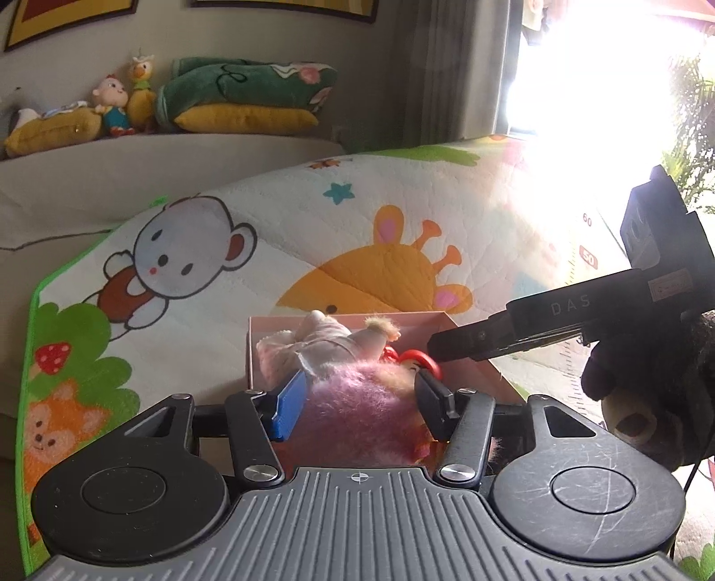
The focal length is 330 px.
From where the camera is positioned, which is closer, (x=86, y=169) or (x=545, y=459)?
(x=545, y=459)

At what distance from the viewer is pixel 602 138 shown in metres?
1.729

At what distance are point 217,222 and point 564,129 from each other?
267.1 cm

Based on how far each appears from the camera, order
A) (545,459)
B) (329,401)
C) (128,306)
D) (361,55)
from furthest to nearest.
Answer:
(361,55), (128,306), (329,401), (545,459)

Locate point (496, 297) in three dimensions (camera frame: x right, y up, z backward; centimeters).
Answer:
(19.5, -0.3, -46.0)

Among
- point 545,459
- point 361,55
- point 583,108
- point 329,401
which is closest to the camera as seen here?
point 545,459

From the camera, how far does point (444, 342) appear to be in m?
0.193

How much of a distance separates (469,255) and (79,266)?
0.595 meters

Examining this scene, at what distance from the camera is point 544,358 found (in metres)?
0.404

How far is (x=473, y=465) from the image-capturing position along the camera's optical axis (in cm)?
6.5

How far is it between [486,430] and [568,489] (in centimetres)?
2.9

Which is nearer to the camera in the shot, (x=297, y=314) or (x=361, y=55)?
(x=297, y=314)

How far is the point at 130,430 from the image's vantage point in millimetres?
67

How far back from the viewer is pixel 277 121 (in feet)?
2.820

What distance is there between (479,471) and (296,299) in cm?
37.1

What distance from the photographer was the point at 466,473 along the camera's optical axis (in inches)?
2.47

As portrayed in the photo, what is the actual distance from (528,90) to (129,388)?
10.099ft

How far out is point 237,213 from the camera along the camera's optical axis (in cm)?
44.6

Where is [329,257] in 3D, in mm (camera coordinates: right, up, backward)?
(-43, 51, -439)

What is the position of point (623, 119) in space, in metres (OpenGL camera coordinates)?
(1.768, 1.198, -1.504)

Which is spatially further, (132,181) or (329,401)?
(132,181)

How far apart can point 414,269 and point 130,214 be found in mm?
885

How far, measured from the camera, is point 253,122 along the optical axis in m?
0.842
